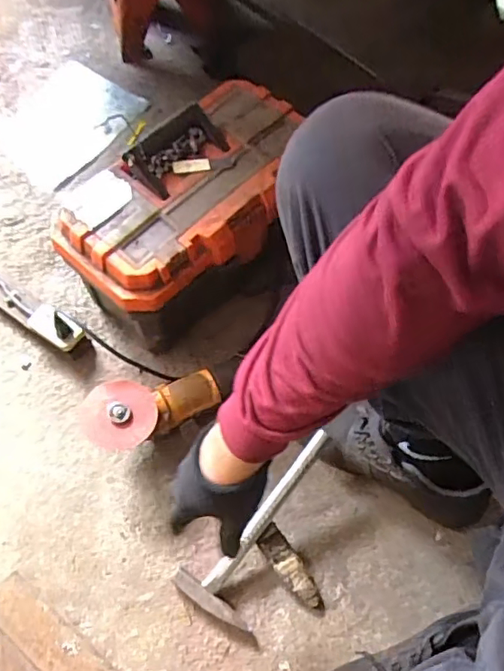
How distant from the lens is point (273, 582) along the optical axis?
0.71 m

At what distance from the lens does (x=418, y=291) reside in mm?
344

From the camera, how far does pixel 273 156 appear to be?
0.80m

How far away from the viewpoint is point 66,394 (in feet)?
2.76

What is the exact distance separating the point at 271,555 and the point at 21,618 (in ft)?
1.10

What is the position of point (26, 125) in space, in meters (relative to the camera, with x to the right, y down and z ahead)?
(-0.449, -0.396, 1.170)

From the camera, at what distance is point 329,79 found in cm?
149.7

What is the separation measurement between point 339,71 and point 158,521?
1.23m

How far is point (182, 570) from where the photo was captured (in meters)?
0.70

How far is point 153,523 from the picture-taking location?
740mm

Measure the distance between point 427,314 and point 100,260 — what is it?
0.49 meters

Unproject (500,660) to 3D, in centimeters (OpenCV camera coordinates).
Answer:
(16.3, 21.7, 33.5)

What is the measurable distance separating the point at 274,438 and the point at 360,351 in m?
0.11

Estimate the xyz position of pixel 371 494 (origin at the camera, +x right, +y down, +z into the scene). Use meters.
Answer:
(0.171, 0.239, 0.770)

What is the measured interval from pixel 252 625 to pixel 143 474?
0.26 meters

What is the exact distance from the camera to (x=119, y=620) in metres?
0.68

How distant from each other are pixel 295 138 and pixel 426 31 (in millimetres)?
1075

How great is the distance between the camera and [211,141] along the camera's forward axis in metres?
0.81
